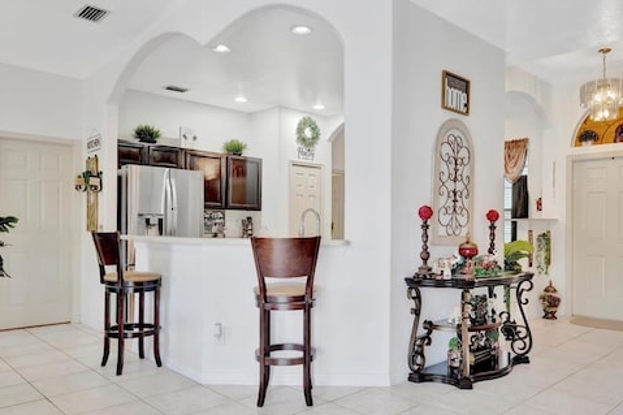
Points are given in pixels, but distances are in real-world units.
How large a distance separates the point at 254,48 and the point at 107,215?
230 cm

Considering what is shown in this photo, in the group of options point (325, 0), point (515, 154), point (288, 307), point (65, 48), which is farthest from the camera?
point (515, 154)

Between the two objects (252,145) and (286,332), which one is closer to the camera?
(286,332)

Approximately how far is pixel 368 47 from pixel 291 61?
178 cm

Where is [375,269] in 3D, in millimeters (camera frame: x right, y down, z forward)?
(440, 431, 3460)

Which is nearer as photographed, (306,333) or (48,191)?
(306,333)

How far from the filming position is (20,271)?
216 inches

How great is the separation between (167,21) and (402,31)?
197cm

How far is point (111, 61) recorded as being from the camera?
5263 millimetres

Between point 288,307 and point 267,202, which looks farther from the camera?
point 267,202

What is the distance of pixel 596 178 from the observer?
5924mm

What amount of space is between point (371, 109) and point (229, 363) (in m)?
2.01

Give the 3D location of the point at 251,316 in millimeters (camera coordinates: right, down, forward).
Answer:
(-409, 752, 3464)

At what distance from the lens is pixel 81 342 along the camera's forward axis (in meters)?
4.75

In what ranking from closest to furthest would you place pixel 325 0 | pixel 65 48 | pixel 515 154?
pixel 325 0 → pixel 65 48 → pixel 515 154

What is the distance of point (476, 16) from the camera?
3965mm

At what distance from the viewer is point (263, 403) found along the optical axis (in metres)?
3.03

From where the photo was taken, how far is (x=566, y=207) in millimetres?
6112

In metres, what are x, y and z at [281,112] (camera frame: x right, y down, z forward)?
(-0.42, -1.34, 7.25)

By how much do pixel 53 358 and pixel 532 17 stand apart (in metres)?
4.75

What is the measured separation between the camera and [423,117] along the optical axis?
12.4 feet

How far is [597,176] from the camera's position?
5.92 meters

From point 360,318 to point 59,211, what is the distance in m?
3.94
